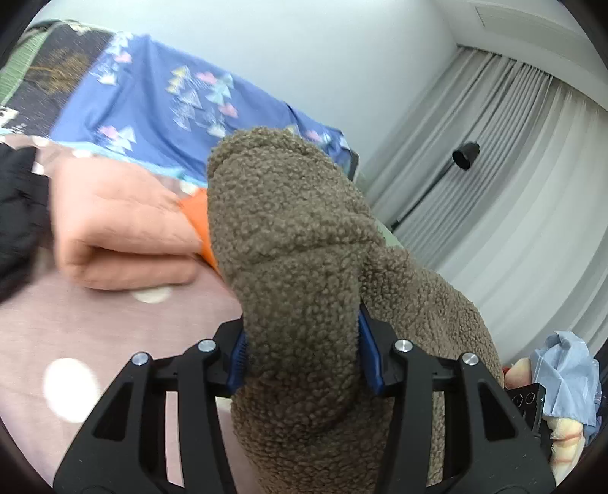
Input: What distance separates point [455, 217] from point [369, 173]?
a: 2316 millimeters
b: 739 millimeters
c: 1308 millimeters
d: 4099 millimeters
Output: b
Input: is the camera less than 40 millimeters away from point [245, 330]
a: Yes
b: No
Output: b
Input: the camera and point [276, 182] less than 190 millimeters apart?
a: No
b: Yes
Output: b
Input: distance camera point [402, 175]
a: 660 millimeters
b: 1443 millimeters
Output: b
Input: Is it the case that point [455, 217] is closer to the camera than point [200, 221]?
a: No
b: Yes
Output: a
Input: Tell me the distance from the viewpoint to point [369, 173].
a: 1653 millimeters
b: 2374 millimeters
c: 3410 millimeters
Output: a
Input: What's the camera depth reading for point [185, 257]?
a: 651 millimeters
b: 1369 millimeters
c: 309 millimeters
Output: c
